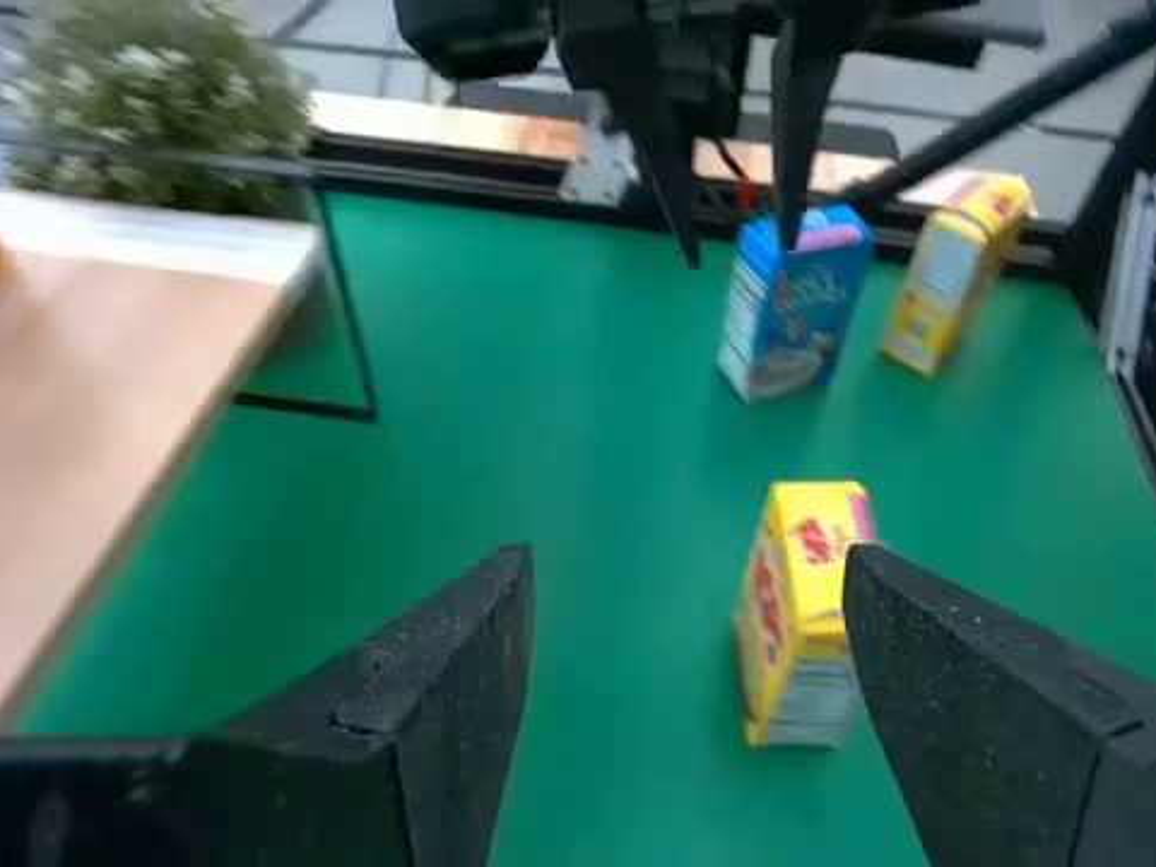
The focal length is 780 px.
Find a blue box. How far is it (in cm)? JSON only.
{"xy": [793, 297], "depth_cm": 48.0}
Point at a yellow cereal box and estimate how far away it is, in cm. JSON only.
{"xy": [788, 624], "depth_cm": 31.6}
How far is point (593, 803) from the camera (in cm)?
36.4
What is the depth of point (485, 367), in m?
0.553
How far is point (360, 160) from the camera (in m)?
0.710
